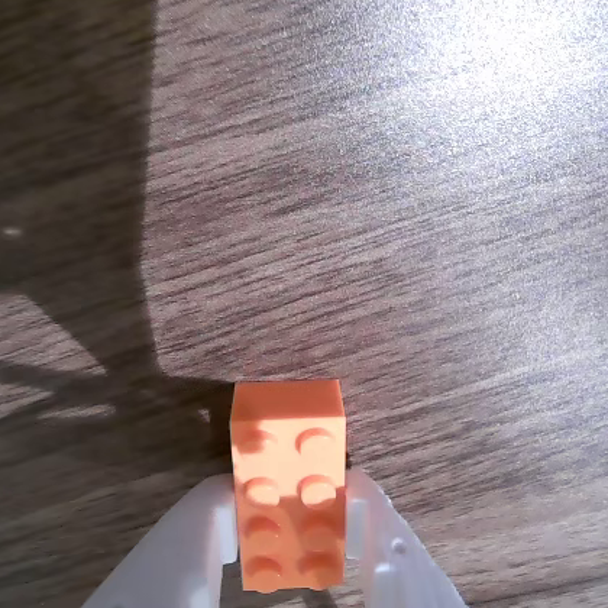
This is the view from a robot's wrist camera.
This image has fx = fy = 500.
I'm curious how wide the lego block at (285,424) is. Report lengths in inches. 0.7 in
